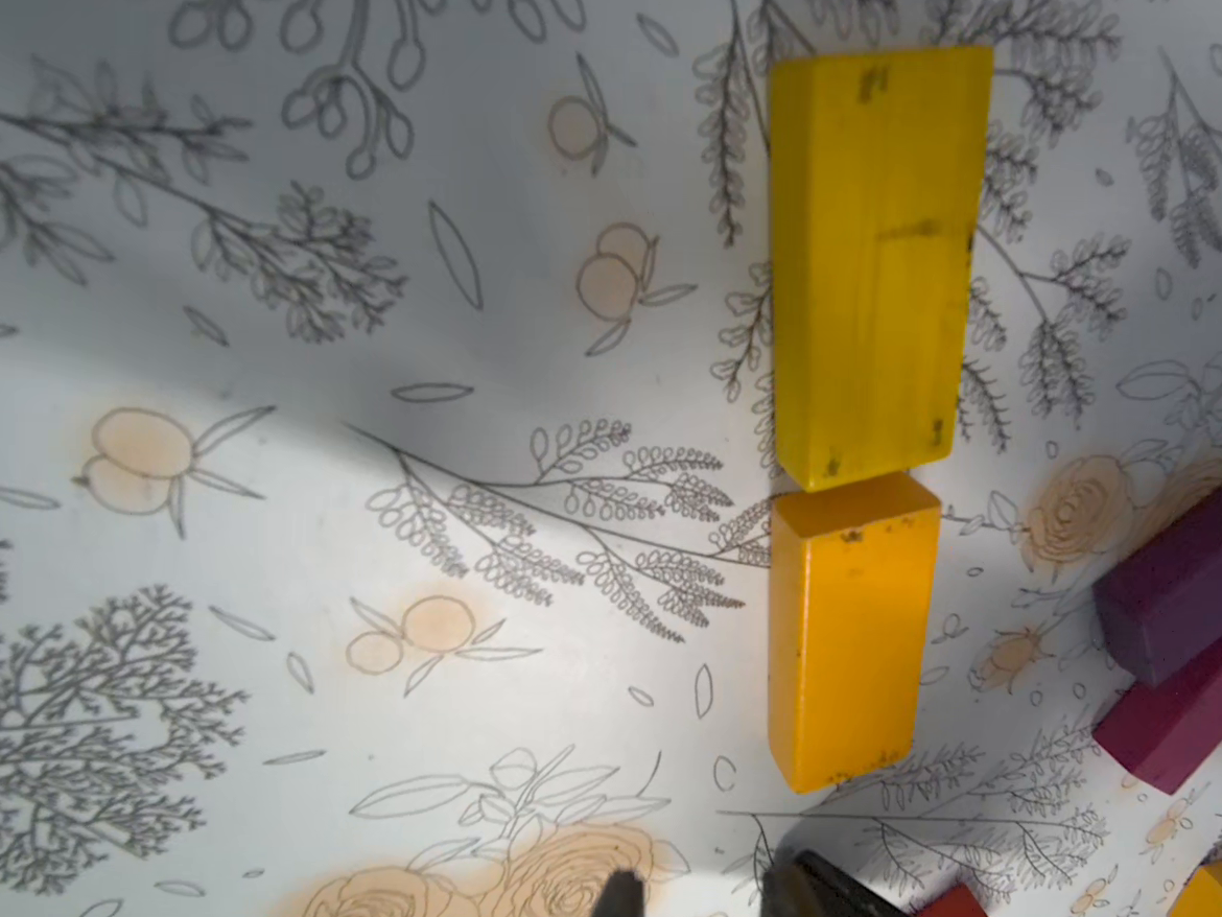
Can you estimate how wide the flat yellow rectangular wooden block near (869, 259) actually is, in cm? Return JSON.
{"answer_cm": 3.1}

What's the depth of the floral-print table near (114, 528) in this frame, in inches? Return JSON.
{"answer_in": 3.8}

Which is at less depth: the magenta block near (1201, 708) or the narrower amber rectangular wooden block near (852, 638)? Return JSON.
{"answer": "narrower amber rectangular wooden block"}

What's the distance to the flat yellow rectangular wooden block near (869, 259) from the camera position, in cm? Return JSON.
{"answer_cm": 10.3}

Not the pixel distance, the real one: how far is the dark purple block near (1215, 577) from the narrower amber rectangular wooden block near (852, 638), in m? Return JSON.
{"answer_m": 0.101}

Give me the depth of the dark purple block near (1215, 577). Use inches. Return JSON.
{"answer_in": 6.6}

